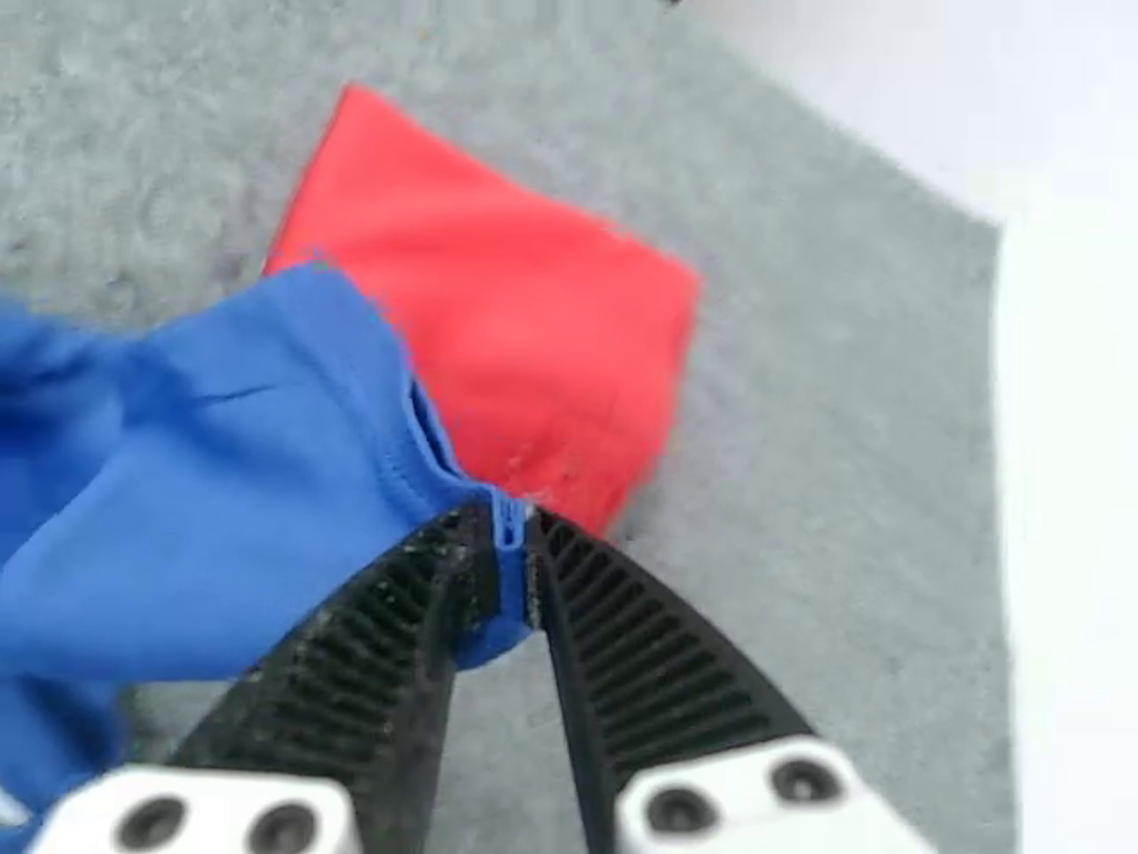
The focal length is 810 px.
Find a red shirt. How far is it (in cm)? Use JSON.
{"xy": [518, 340], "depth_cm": 29.2}
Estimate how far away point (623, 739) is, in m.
0.09
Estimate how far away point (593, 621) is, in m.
0.11
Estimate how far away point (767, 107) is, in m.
0.45
